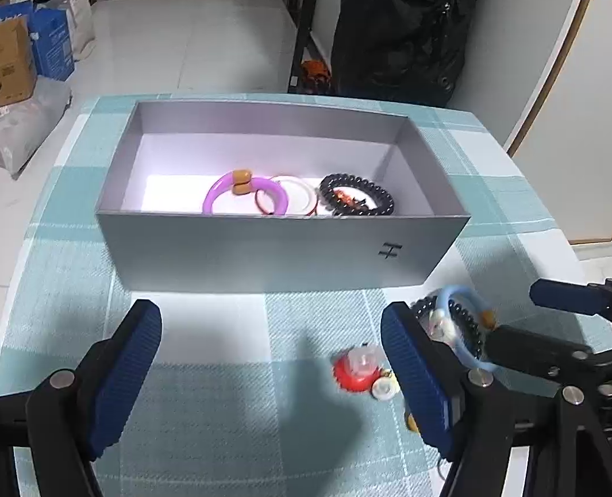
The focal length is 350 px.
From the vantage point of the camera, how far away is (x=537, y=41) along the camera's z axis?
333 millimetres

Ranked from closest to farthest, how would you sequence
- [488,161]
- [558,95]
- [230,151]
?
[230,151] → [488,161] → [558,95]

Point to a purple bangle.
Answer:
(245, 195)

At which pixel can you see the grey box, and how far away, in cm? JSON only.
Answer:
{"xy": [282, 252], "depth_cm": 16.5}

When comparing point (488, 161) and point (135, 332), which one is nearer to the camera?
point (135, 332)

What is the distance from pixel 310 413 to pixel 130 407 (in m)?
0.102

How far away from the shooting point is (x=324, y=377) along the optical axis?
171 millimetres

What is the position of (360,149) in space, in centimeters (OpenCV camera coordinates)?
(4.0, -6.9, 24.2)

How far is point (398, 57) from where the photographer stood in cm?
46.6

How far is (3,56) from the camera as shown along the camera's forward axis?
576 mm

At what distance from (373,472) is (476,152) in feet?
1.028

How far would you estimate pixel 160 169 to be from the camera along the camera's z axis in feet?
0.742

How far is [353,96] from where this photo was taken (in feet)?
1.880

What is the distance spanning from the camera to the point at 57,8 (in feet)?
2.707

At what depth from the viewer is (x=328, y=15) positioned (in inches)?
42.85

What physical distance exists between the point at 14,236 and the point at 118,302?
71.5 cm

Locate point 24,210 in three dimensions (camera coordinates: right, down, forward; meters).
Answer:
(-0.675, -0.079, 0.654)

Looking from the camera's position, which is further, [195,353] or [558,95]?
[558,95]

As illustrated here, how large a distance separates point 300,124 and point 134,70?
1237 millimetres
